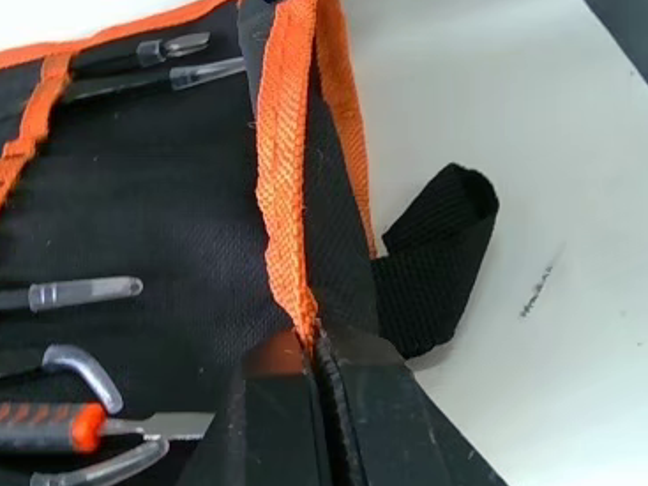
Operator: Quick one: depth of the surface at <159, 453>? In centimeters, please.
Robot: Approximately 11.7 centimeters.
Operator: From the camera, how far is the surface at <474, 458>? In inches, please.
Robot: Maybe 2.7 inches.
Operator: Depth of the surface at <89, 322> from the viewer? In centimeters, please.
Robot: That's 14.0 centimeters.
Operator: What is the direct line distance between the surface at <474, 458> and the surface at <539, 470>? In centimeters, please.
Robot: About 5.2 centimeters apart.
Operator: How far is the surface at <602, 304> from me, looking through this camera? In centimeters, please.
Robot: Approximately 13.4 centimeters.
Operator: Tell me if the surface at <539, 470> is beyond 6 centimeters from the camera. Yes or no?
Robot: yes
